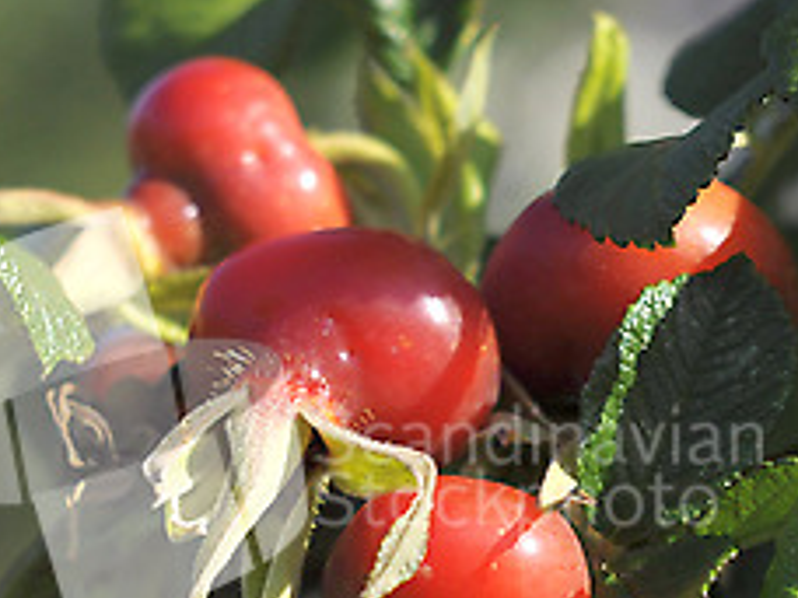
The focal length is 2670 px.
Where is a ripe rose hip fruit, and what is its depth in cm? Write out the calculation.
Location: (607, 278)
Endpoints: (495, 319), (775, 229)
Size in the image = √((775 − 495)² + (319 − 229)²) = 294 px
Actual size ≈ 2.4 cm
Distance from the camera = focal length × actual size ÷ size in the image = 2670 × 2.4 ÷ 294 = 21.8 cm
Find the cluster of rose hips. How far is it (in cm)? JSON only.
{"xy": [404, 358], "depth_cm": 21.4}
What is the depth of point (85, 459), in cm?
22.6
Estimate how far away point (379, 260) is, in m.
0.217
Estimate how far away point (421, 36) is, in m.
0.273
